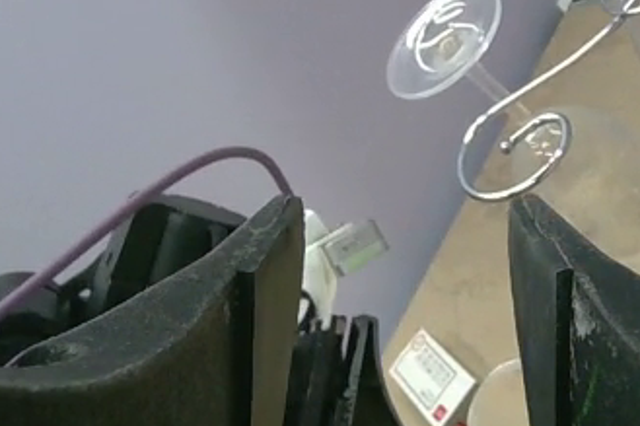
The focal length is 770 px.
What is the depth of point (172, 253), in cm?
40.0
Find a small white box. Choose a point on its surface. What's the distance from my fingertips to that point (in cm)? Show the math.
Where the fingertips would meet: pixel (405, 212), depth: about 15.0 cm
Small white box: pixel (434, 382), depth: about 69.7 cm
Forward = object depth - fingertip depth = 69.7 - 15.0 = 54.7 cm
Right of the fingertips: about 2.2 cm
Down from the fingertips: about 21.3 cm
Straight-line distance = sqrt(forward^2 + right^2 + down^2) = sqrt(54.7^2 + 2.2^2 + 21.3^2) = 58.7 cm
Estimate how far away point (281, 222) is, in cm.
12.9
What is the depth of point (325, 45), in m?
0.88
